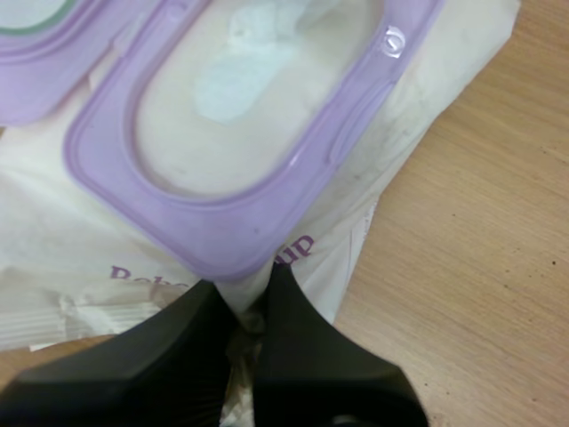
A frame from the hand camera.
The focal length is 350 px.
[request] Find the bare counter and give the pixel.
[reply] (480, 266)
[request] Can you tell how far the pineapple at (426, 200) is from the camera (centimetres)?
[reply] The camera can't see the pineapple from here.
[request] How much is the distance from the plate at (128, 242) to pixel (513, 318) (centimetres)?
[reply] I don't see the plate anywhere in the frame.
